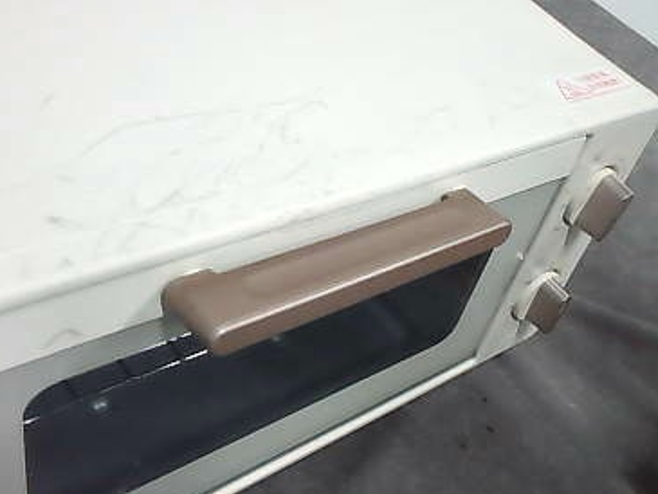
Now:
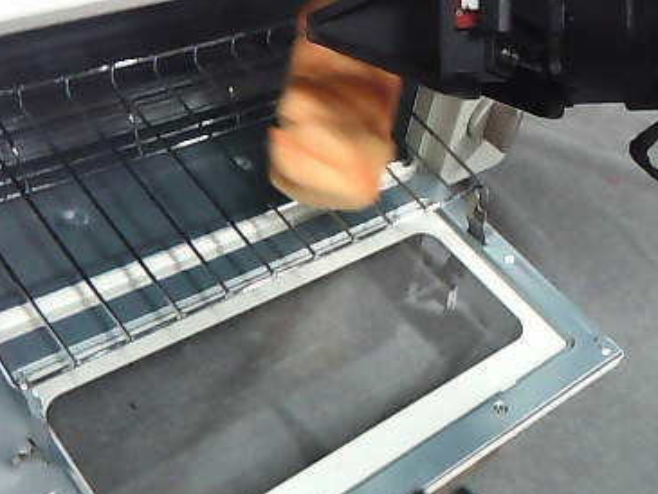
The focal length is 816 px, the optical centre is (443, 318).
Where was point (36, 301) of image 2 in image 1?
out of view
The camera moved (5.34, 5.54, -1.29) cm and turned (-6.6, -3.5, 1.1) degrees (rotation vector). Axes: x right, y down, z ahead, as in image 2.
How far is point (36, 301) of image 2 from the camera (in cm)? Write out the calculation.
In image 1: out of view, so can't triangulate
Depth by eye ≈ 36.1 cm
